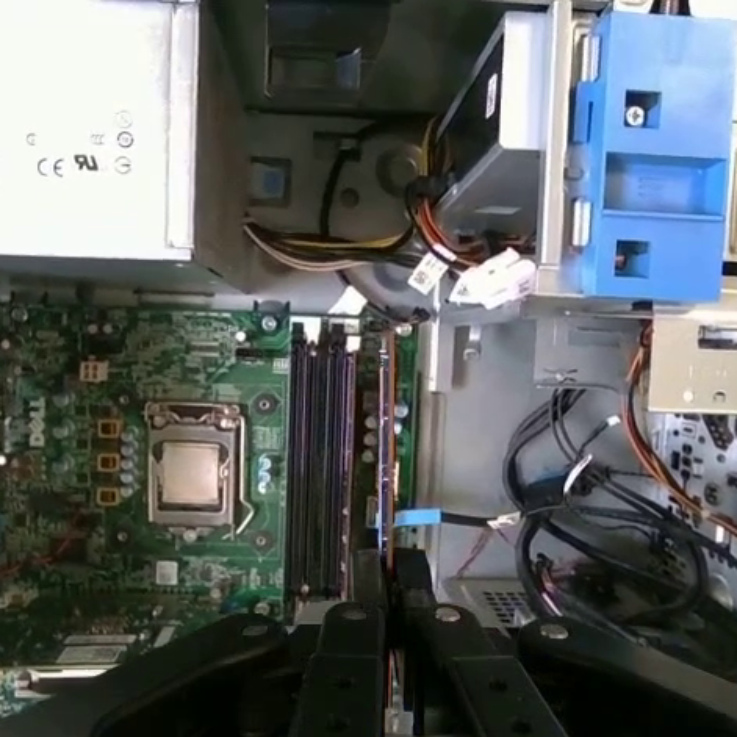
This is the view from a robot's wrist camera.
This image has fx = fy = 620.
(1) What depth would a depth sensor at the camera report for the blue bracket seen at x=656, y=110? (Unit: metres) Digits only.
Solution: 0.180
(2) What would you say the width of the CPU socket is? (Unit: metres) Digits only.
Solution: 0.050
